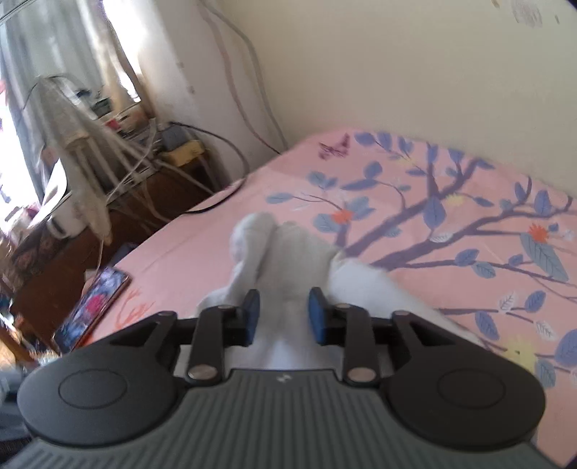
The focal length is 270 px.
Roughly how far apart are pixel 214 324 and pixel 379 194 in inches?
10.11

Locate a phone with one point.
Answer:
(92, 310)

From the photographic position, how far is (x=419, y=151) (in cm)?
29.2

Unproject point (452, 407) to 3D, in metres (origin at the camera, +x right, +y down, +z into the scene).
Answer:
(0.036, 0.038, 0.042)

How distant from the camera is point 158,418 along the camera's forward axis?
41 millimetres

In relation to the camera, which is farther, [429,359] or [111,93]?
[111,93]

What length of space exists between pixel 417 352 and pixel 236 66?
0.55 meters

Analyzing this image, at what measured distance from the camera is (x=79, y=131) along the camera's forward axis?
393mm

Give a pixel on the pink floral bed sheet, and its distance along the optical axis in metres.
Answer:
(450, 188), 0.248 metres

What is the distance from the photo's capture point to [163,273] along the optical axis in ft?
1.00

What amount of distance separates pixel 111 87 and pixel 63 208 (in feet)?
1.57

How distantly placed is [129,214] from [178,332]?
48.8 centimetres

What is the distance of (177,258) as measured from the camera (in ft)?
1.04

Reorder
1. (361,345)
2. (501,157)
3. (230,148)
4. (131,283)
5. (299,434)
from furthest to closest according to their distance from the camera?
(230,148) > (131,283) > (501,157) > (361,345) > (299,434)

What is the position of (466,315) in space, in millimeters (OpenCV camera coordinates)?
(125, 55, 150)

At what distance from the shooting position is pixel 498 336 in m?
0.13

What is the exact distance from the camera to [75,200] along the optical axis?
0.41 metres

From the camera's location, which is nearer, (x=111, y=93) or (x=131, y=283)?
(x=131, y=283)

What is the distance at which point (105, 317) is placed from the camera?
0.28m
